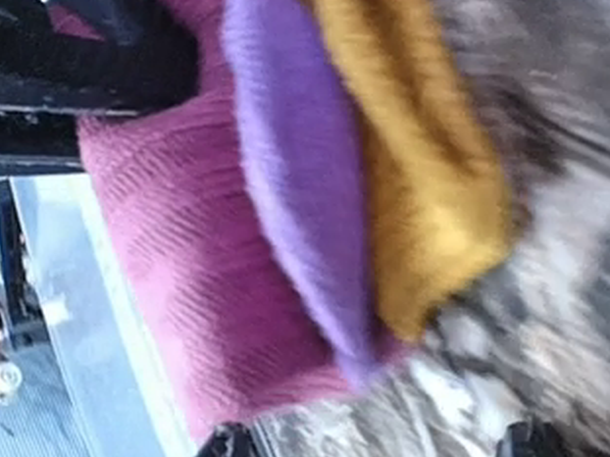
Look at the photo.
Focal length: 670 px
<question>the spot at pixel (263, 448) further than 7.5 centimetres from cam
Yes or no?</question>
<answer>yes</answer>
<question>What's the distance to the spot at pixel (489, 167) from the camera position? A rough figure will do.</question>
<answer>8 centimetres</answer>
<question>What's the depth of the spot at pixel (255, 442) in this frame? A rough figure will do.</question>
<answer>18 centimetres</answer>
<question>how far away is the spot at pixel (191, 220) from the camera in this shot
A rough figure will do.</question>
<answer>10 centimetres</answer>
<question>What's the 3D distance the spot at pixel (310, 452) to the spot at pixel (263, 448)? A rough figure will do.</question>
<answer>3 centimetres</answer>
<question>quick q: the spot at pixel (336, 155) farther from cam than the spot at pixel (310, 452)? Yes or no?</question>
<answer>no</answer>
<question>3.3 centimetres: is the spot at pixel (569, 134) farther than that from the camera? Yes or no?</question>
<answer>yes</answer>
